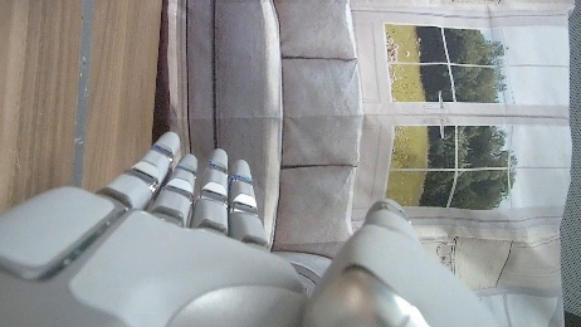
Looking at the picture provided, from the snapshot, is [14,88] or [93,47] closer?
[14,88]

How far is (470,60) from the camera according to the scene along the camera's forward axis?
61.4 cm

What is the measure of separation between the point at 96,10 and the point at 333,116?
391 mm

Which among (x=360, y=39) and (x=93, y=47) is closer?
(x=93, y=47)

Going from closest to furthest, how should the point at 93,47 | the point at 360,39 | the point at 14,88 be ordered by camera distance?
the point at 14,88, the point at 93,47, the point at 360,39

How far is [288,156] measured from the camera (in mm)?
539

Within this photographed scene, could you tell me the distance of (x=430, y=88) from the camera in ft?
1.91

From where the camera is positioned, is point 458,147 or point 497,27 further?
point 497,27

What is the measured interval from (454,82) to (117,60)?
23.59 inches

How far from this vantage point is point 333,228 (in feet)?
1.89

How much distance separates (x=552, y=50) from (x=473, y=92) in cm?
21.2

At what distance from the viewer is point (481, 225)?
0.63 meters

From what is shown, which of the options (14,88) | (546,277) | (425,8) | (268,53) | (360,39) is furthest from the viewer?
(546,277)

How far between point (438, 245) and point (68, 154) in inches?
26.81

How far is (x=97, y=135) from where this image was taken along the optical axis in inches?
10.25

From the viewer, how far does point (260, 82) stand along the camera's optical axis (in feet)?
1.67

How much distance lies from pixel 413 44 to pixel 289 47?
25.4 centimetres

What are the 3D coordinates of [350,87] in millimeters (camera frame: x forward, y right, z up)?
(540, 109, 132)

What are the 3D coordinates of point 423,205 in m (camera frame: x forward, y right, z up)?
(0.607, 0.269, -0.081)

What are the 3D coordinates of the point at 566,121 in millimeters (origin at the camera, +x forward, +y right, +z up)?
(656, 577, 82)

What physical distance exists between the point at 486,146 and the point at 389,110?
0.22m

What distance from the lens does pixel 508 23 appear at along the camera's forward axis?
25.47 inches

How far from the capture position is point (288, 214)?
1.816 feet
